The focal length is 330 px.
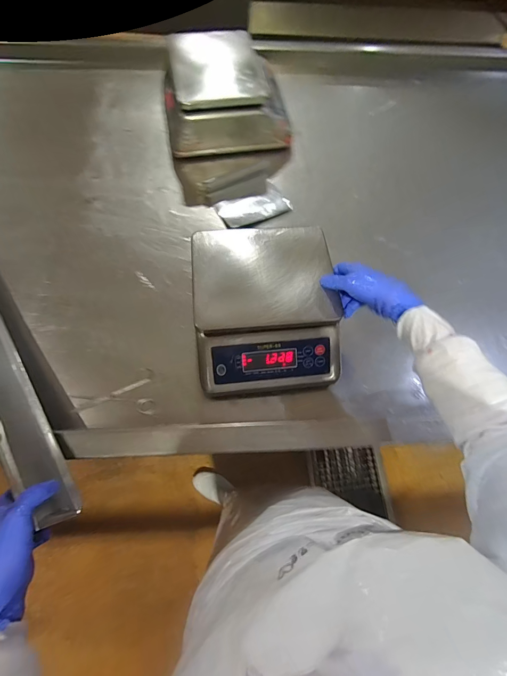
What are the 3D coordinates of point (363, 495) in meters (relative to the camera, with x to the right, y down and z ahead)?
(0.419, 0.600, 1.247)

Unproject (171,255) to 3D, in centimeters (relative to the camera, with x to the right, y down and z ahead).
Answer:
(-16.5, -16.6, 65.7)

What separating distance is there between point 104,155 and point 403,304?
0.75m

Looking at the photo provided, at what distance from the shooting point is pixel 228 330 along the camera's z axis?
0.49 meters

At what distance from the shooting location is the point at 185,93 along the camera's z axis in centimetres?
68.1

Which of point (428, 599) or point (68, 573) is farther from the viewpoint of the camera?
point (68, 573)

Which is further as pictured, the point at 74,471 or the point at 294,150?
the point at 74,471

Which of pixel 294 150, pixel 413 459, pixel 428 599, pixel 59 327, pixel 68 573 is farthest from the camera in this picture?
pixel 413 459

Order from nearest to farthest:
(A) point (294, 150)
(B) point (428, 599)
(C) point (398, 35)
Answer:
(B) point (428, 599) < (A) point (294, 150) < (C) point (398, 35)

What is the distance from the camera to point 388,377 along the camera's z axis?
568 mm

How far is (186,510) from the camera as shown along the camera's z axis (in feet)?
3.75

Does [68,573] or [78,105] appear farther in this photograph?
[68,573]

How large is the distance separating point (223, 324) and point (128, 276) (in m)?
0.27

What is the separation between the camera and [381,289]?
1.452ft

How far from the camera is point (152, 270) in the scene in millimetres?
645

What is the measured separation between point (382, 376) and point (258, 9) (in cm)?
188.3

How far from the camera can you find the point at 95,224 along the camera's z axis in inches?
26.40

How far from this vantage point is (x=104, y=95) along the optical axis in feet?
2.79

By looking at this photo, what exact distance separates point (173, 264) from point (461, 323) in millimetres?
578

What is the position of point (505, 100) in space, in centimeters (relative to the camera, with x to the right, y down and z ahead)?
(75.8, -71.3, 98.3)

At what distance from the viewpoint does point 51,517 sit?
0.38 metres

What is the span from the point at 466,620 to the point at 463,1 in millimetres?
2175

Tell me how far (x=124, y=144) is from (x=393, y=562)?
943 millimetres
